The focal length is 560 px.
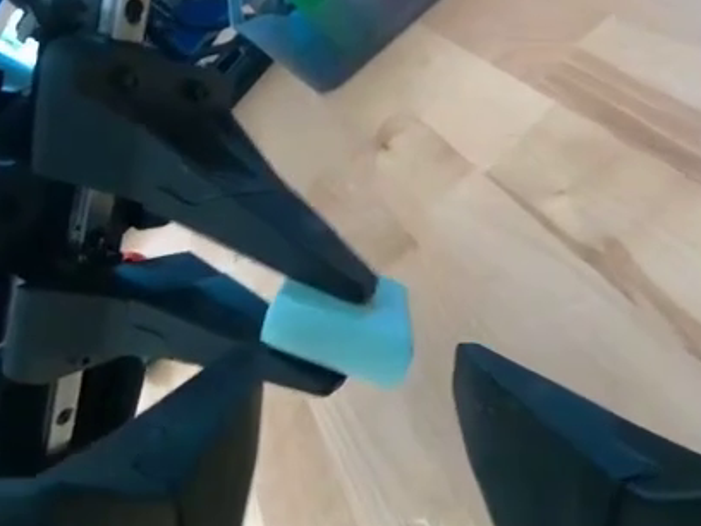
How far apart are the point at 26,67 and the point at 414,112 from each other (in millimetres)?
241

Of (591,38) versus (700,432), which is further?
(591,38)

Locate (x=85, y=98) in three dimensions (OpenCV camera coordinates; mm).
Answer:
(-53, -33, 109)

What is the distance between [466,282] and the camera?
25.6cm

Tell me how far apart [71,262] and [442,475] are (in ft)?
0.52

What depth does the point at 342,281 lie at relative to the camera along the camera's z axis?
0.12 m

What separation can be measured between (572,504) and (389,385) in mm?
51

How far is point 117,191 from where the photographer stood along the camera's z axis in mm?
120

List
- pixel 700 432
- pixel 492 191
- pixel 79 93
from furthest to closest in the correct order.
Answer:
pixel 492 191, pixel 700 432, pixel 79 93

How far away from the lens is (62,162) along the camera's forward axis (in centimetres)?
11.4

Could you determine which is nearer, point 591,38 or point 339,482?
point 339,482

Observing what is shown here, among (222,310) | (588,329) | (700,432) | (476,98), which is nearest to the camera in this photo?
(222,310)

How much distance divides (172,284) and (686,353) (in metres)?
0.16

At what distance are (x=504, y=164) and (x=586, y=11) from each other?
92mm

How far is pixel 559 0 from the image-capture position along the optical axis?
0.31 meters

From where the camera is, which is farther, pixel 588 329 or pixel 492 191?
pixel 492 191

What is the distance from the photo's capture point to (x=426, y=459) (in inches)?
8.86

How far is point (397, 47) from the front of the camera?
39.2 centimetres

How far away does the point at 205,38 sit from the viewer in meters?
0.52

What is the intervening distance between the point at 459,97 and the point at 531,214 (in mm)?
103

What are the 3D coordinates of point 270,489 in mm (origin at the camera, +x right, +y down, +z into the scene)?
(-40, 112, 271)

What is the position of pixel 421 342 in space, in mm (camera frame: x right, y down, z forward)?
(32, 37, 255)

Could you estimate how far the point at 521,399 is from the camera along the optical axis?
3.09 inches
